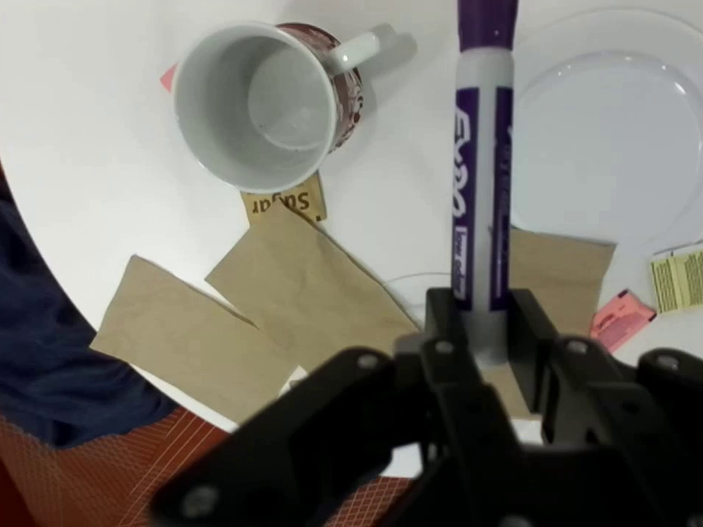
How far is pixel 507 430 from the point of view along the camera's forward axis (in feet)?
0.296

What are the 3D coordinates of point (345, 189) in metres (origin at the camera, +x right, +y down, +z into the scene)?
(-0.004, -0.056, 0.404)

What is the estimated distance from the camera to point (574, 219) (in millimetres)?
382

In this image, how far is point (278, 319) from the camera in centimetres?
46.4

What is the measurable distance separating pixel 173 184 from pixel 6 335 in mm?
539

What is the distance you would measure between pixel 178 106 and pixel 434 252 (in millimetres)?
208

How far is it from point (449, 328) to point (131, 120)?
0.357 metres

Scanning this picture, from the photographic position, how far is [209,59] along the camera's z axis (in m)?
0.309

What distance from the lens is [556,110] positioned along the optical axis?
0.354m

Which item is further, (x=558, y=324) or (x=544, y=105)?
(x=558, y=324)

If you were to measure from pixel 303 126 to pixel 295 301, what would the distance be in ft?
0.477

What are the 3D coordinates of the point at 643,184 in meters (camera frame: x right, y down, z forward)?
(0.203, -0.055, 0.365)

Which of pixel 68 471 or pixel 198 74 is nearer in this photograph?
pixel 198 74

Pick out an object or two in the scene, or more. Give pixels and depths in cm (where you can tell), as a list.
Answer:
- marker (484,162): 15.3 cm
- cup (255,107): 38.5 cm
- clear plate (619,140)

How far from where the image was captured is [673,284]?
1.280 feet

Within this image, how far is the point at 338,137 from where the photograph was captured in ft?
1.086

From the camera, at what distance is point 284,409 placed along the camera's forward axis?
10.4 cm

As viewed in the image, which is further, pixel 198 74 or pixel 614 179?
pixel 614 179
